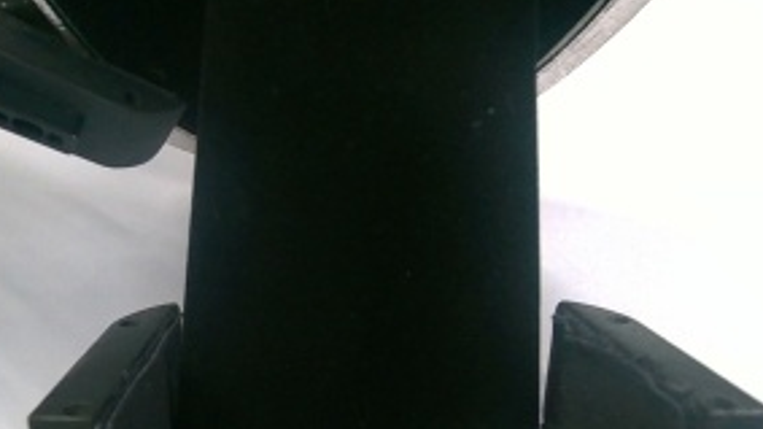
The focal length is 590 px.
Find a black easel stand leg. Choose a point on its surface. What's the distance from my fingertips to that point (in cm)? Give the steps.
Where the fingertips would meet: at (363, 338), depth ~ 11.2 cm
Black easel stand leg: at (354, 422), depth ~ 8.7 cm
Ahead = object depth - fingertip depth = 8.7 - 11.2 = -2.5 cm
Right of the fingertips ~ -0.3 cm
Down from the fingertips ~ 1.1 cm
Distance = sqrt(ahead**2 + right**2 + down**2) = sqrt((-2.5)**2 + (-0.3)**2 + 1.1**2) = 2.7 cm
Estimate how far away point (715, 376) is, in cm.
7.1
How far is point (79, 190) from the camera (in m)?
0.176
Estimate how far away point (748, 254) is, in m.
0.162
